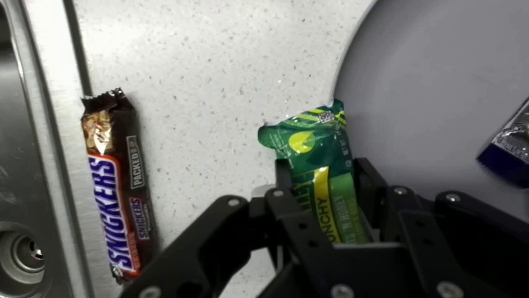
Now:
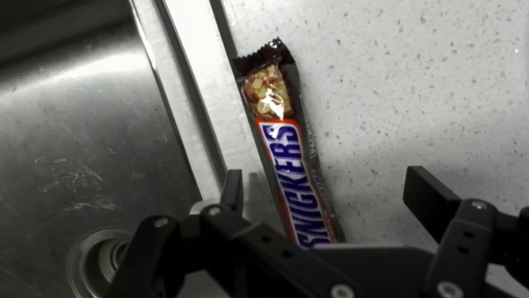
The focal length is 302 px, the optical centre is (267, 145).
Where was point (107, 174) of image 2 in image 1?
[13, 170]
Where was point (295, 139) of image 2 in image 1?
[111, 172]
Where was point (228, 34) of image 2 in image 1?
[86, 76]
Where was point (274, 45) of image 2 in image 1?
[112, 94]
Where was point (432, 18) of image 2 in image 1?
[249, 91]
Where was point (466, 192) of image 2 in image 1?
hidden
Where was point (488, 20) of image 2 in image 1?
[291, 99]
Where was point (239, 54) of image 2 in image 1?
[91, 95]
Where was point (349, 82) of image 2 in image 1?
[180, 131]
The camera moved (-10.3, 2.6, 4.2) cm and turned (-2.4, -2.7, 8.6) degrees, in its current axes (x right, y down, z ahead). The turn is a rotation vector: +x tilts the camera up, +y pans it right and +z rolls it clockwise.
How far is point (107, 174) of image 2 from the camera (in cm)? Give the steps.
In image 1: (13, 170)
Lens distortion: small
Corrected for the turn = (13, 170) rotated by (2.4, 2.7, -8.6) degrees = (43, 192)
Shift in x = 43 - 107 = -64 px
Pixels from centre = 43 - 267 = -224 px
Depth = (focal length · move right - pixels from centre · move ahead) / shift = (302 · (-10.3) - (-224) · 4.2) / (-64) = (-3110.6 - (-940.8)) / (-64) = -2169.8 / (-64) = 33.9 cm
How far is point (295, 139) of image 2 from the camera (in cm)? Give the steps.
In image 1: (111, 172)
Lens distortion: small
Corrected for the turn = (111, 172) rotated by (2.4, 2.7, -8.6) degrees = (134, 180)
Shift in x = 134 - 295 = -161 px
Pixels from centre = 134 - 267 = -133 px
Depth = (focal length · move right - pixels from centre · move ahead) / shift = (302 · (-10.3) - (-133) · 4.2) / (-161) = (-3110.6 - (-558.6)) / (-161) = -2552 / (-161) = 15.9 cm
